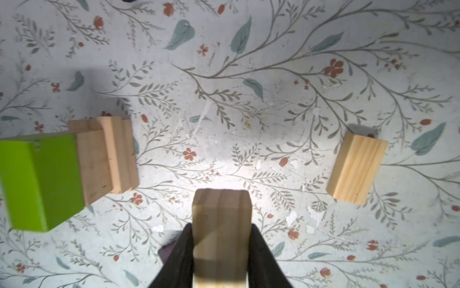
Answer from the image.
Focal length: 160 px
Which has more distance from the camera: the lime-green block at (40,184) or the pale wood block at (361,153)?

The pale wood block

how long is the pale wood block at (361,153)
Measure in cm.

6 centimeters

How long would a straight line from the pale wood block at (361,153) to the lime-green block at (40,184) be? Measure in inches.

10 inches

